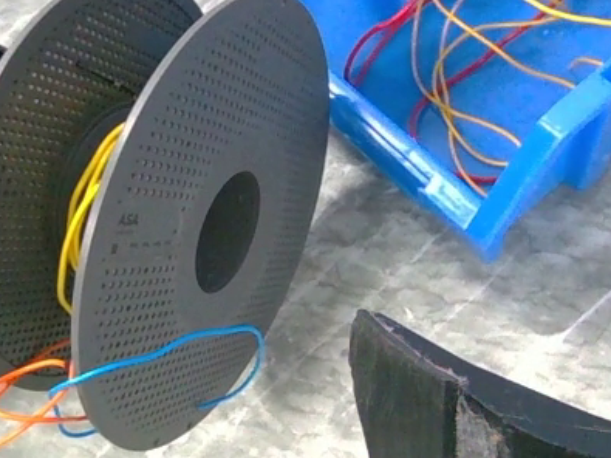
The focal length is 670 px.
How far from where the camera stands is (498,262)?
0.359 metres

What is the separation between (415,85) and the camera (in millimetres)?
394

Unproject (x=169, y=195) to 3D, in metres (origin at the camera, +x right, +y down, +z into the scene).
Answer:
(-0.047, -0.011, 0.225)

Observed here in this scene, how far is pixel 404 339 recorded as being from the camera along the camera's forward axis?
122 millimetres

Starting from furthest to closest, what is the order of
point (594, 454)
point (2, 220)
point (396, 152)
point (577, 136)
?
point (396, 152)
point (577, 136)
point (2, 220)
point (594, 454)

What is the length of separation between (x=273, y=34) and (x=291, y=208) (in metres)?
0.087

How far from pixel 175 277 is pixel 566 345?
198mm

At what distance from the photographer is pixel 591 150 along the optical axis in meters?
0.303

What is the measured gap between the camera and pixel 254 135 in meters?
0.261

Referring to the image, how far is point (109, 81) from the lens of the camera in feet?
0.883

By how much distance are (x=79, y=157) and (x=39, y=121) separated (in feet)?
0.084

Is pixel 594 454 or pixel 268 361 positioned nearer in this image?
pixel 594 454

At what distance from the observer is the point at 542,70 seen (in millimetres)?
377

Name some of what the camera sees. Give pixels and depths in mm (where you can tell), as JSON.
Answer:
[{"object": "blue bin", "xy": [441, 170], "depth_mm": 322}, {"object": "spool", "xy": [201, 225], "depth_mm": 247}, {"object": "blue cable", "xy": [174, 345]}]

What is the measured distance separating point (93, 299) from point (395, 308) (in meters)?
0.196

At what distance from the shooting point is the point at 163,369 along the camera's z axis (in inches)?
9.75

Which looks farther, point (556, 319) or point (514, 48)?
point (514, 48)

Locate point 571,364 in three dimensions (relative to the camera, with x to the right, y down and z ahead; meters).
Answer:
(0.121, 0.063, 0.337)
